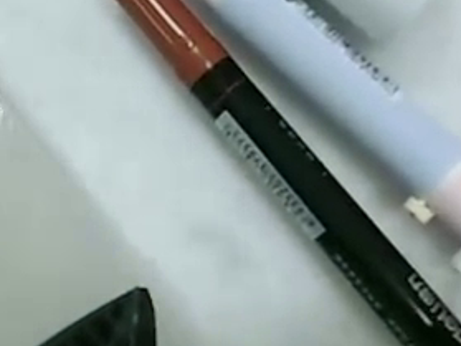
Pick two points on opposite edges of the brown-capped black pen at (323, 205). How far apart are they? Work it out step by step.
Physical size ≈ 1.1 cm
Edges: (299, 226), (343, 188)
Size in the image = √((343 − 299)² + (226 − 188)²) = 58 px
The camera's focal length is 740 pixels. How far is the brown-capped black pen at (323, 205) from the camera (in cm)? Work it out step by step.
Depth = focal length × physical size ÷ size in the image = 740 × 1.1 ÷ 58 = 14.0 cm
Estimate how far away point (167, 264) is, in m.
0.15
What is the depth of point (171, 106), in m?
0.15
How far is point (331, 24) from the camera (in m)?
0.15
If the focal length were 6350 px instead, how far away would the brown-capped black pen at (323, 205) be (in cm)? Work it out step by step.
Depth = focal length × physical size ÷ size in the image = 6350 × 1.1 ÷ 58 = 120.4 cm
